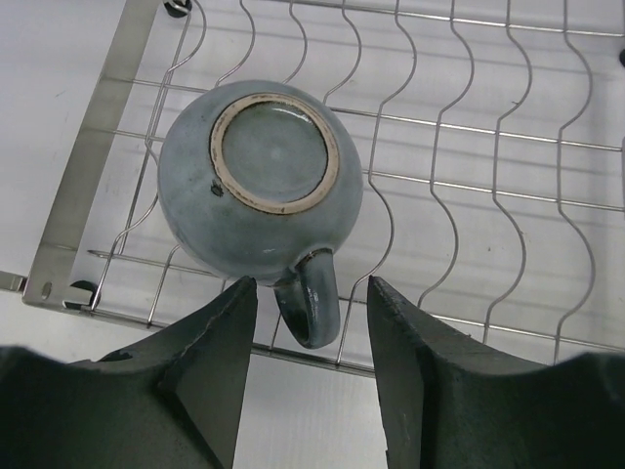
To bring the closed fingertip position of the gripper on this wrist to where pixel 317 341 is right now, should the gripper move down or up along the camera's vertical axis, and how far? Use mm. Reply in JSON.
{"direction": "down", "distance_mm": 28}

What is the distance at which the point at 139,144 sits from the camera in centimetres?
30.8

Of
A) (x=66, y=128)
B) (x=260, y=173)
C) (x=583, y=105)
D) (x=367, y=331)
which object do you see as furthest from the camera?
(x=66, y=128)

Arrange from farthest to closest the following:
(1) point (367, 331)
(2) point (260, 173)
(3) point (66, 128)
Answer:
1. (3) point (66, 128)
2. (1) point (367, 331)
3. (2) point (260, 173)

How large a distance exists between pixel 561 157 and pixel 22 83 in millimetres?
448

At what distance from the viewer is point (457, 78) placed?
1.006 feet

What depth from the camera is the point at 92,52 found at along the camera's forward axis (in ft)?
1.101

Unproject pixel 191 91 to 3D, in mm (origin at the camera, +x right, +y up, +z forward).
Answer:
(-100, 122, 316)

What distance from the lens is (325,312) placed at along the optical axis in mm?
168

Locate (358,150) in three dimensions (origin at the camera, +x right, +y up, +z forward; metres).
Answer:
(0.035, 0.067, 0.295)

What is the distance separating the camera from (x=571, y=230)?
0.883 feet

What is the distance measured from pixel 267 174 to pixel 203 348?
85mm

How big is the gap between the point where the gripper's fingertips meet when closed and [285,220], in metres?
0.027

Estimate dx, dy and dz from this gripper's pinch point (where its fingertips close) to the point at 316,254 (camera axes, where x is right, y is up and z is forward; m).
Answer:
(0.002, 0.011, 0.013)

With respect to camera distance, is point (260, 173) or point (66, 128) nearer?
point (260, 173)

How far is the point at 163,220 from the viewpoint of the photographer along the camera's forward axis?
29.0cm

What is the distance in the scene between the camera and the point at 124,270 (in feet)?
0.922

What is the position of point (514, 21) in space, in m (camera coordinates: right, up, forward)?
(0.168, 0.182, 0.317)

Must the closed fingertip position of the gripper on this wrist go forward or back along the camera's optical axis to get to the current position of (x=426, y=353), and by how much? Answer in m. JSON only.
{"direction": "back", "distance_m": 0.072}

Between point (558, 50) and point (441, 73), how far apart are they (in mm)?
97

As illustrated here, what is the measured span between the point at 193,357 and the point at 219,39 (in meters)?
0.326

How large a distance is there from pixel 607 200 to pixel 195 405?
1.030ft

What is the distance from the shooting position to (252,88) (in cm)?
16.3

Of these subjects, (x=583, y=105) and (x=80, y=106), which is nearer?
(x=583, y=105)

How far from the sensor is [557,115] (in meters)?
0.293

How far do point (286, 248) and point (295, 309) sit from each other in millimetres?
32

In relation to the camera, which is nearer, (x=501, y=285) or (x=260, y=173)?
(x=260, y=173)
